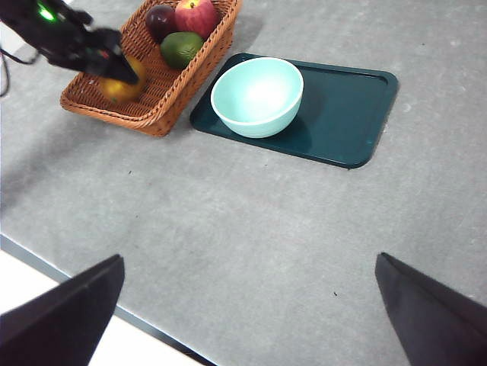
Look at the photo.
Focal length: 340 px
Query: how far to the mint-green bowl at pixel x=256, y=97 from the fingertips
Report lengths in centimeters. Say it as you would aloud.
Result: Forty centimetres.
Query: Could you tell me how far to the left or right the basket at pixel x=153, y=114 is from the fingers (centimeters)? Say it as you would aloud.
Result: Left: thirteen centimetres.
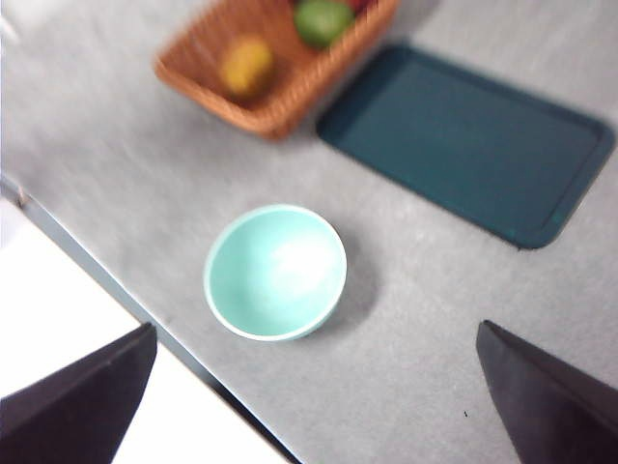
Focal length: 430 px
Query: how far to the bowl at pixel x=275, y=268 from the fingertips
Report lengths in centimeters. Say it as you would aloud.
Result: Twenty-nine centimetres.
